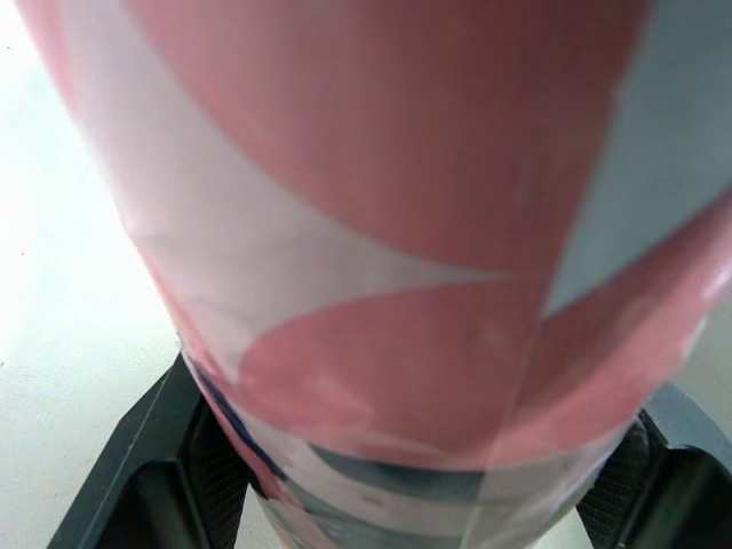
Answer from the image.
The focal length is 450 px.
pixel x=531, y=142 depth from viewpoint (cm) = 4.2
pixel x=98, y=344 distance from viewpoint (cm) = 11.7
pixel x=243, y=429 depth value (cm) = 6.4
pixel x=153, y=432 distance from lens (cm) = 6.0
pixel x=487, y=295 camera range (cm) = 4.6
sensor-to-pixel x=438, y=55 distance (cm) = 3.9
camera-to-pixel x=520, y=175 distance (cm) = 4.2
dist pixel x=153, y=432 to pixel x=520, y=175 (cm) = 5.6
